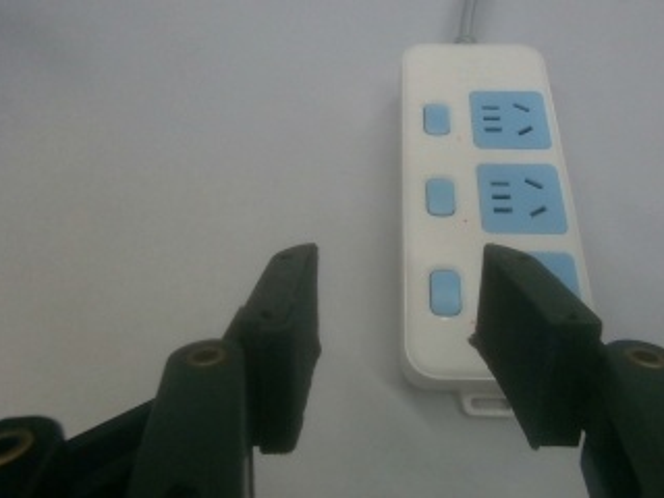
> Could you estimate how far the spot at pixel (x=474, y=372) is from the camera? (in millimetres)
approximately 155 mm
> How far does the spot at pixel (x=227, y=227) lie from the point of view of this shot? (in millimetres)
approximately 223 mm
> Distance of the spot at pixel (x=61, y=173) from the lens? (in millimetres)
approximately 246 mm
> Can you see whether the spot at pixel (x=343, y=281) or the spot at pixel (x=287, y=349) is farther from the camera?
the spot at pixel (x=343, y=281)
> How far are the spot at pixel (x=61, y=173) and the spot at pixel (x=474, y=372) from each other? (in millimetres)
approximately 228 mm
> How far is the spot at pixel (x=322, y=434) to the spot at pixel (x=111, y=461)? (in millimetres)
approximately 125 mm
> Depth reading at the spot at pixel (x=322, y=434)? (in millimetres)
approximately 178 mm
